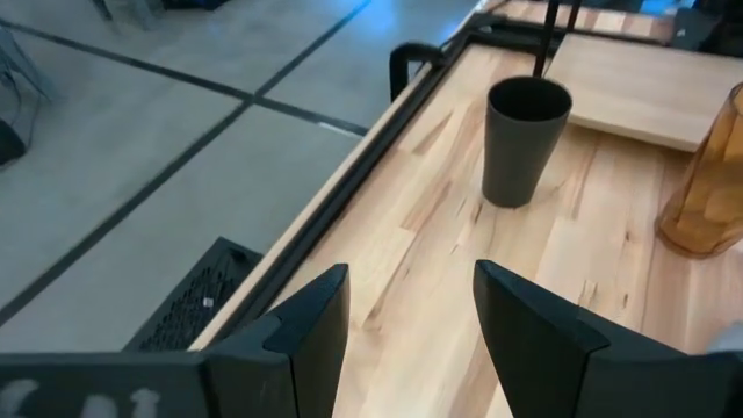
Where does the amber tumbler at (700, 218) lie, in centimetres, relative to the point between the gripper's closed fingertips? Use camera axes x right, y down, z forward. (29.4, -1.4, 23.8)
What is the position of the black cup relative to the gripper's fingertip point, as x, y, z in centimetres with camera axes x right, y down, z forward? (15.2, -13.5, 28.4)
